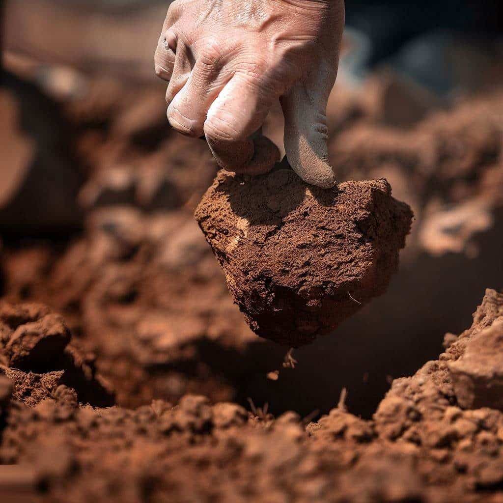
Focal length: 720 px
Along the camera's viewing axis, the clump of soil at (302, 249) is 35.4 centimetres out.
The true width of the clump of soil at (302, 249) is 9.6 centimetres.
